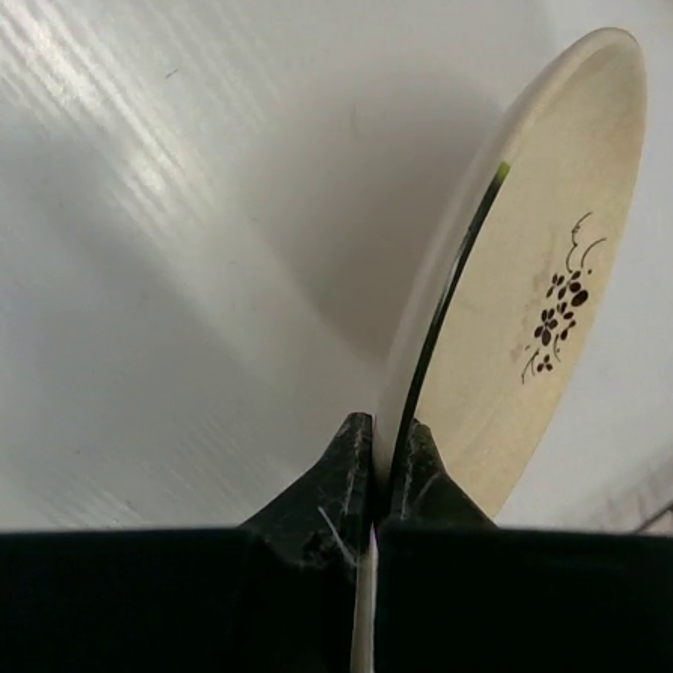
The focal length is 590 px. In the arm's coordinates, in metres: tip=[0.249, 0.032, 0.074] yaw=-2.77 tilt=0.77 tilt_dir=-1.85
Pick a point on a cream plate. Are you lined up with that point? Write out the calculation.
Cream plate: at (502, 307)
Going straight down, the gripper lands at: (299, 365)
Offset right in the image ≈ 0.055 m
Offset up in the image ≈ 0.023 m
Image right, in the arm's axes = (cos(yaw), sin(yaw)) = (cos(-2.77), sin(-2.77)) = (-0.932, -0.363)
Image up, in the arm's axes = (-sin(yaw), cos(yaw)) = (0.363, -0.932)
Move = offset right × image right + offset up × image up = 0.055 × (-0.932, -0.363) + 0.023 × (0.363, -0.932) = (-0.043, -0.041) m
New position = tip + move = (0.249, 0.032) + (-0.043, -0.041) = (0.206, -0.009) m
Distance to move = √((-0.043)² + (-0.041)²) = 0.059 m
Lined up (within 0.02 m)? 0.059 ≥ 0.02, so no
